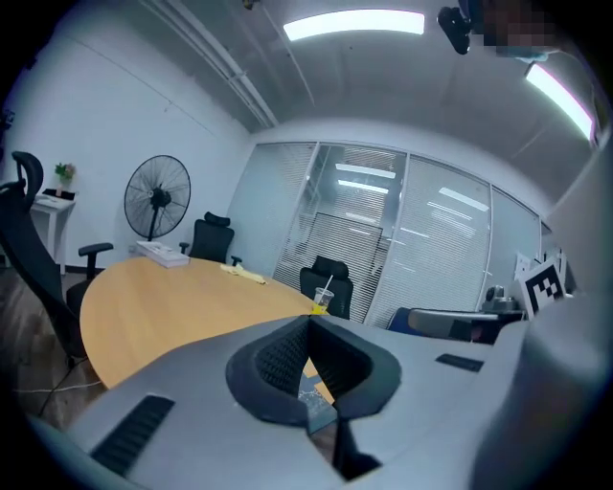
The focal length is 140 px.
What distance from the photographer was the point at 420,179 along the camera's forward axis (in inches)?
47.20

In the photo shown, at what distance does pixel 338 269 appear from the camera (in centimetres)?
124.0

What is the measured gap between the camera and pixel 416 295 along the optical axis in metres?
1.097

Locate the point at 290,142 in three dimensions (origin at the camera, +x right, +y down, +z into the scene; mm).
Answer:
(-231, -1439, 1765)

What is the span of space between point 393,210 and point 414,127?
1208 millimetres

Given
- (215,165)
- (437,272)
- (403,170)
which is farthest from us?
(215,165)

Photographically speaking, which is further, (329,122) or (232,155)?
(232,155)

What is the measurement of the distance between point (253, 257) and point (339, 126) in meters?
2.035

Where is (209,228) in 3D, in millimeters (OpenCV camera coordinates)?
(-1209, -202, 1579)

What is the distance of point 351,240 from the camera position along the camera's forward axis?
1.397m

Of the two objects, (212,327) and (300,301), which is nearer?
(212,327)

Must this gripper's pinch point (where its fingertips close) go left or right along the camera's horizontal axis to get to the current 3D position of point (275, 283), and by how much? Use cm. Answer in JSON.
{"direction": "left", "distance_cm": 22.4}

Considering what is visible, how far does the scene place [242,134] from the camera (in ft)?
6.198

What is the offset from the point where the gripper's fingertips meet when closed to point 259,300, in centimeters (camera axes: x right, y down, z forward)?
(-22.9, 20.3, 51.2)

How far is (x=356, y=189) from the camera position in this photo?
1.444m

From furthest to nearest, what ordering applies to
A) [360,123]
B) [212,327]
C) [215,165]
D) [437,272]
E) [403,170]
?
[215,165] → [360,123] → [403,170] → [437,272] → [212,327]

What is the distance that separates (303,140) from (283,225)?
121.0 centimetres

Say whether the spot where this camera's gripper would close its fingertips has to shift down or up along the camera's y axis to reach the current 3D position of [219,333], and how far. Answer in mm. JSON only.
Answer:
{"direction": "down", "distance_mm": 187}

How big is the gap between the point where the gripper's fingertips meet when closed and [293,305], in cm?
64.5

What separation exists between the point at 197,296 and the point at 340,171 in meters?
1.688

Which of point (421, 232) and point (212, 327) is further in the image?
point (421, 232)

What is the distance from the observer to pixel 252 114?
6.228 ft

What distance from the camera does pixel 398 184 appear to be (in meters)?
1.299

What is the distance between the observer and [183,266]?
0.595 meters

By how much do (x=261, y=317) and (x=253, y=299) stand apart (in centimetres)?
14.6

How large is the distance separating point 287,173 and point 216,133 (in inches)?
48.86

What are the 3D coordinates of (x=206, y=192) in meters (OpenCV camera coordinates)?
(-1.369, -0.706, 1.668)
